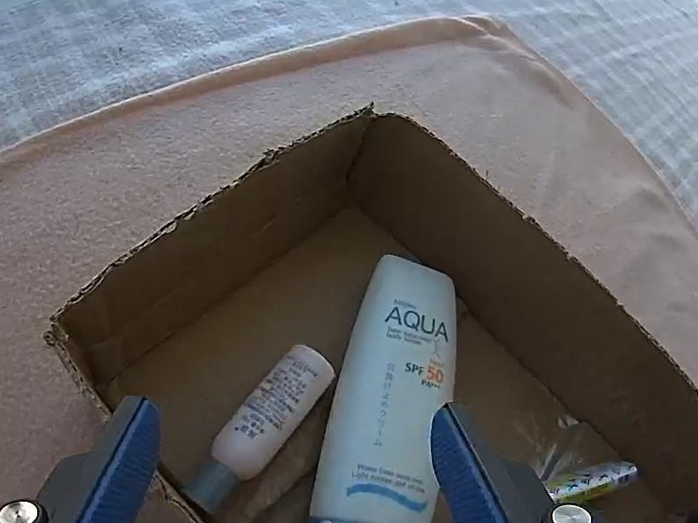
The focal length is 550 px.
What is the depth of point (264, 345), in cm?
22.7
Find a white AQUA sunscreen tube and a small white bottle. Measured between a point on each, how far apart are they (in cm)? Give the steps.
White AQUA sunscreen tube: pixel (386, 419), depth ~ 18.8 cm
Small white bottle: pixel (271, 412), depth ~ 18.9 cm
Gap across the image ~ 4.1 cm
Depth gap = 18.9 - 18.8 = 0.1 cm
Distance = sqrt(gap across the image**2 + depth gap**2) = sqrt(4.1**2 + 0.1**2) = 4.1 cm
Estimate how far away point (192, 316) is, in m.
0.222
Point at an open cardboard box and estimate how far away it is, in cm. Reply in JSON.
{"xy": [203, 242], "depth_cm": 19.5}
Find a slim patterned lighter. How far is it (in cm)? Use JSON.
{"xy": [594, 477], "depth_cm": 21.1}
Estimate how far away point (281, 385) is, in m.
0.196
